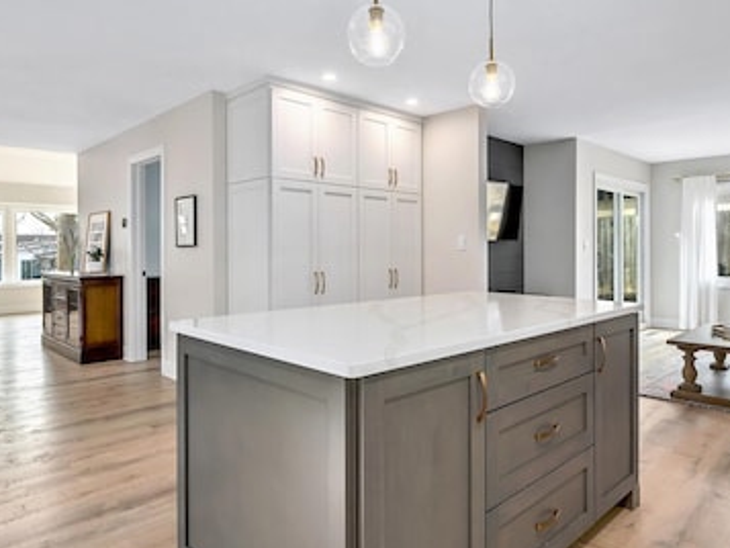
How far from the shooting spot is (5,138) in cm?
627

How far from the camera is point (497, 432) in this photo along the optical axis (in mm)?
1617

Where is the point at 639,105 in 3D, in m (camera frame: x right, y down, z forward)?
(2.43, -1.49, 4.68)

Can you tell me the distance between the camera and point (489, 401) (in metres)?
1.57

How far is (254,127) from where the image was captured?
417 cm

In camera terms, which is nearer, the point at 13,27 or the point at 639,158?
the point at 13,27

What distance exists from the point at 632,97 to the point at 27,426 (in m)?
5.07

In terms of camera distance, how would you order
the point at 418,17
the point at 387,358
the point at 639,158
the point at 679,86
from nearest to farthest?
the point at 387,358, the point at 418,17, the point at 679,86, the point at 639,158

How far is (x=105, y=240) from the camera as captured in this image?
20.5 feet

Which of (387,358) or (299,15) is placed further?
(299,15)

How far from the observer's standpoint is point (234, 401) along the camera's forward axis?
1.62 m

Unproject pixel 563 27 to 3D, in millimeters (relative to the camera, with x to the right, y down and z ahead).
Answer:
(1139, -1407, 3037)

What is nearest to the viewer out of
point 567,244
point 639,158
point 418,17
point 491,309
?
point 491,309

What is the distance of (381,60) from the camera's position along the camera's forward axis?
6.48 ft

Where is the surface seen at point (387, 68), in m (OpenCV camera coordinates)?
(0.17, -1.44, 3.80)

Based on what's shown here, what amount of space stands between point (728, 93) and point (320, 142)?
131 inches

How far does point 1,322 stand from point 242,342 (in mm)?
9165

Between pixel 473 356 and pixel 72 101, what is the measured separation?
4.55 meters

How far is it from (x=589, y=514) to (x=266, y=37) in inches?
116

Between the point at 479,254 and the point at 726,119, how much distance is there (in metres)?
2.87

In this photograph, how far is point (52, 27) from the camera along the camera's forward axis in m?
3.18

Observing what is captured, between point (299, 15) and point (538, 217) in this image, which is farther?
point (538, 217)

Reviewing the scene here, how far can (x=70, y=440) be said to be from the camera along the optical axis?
11.2ft
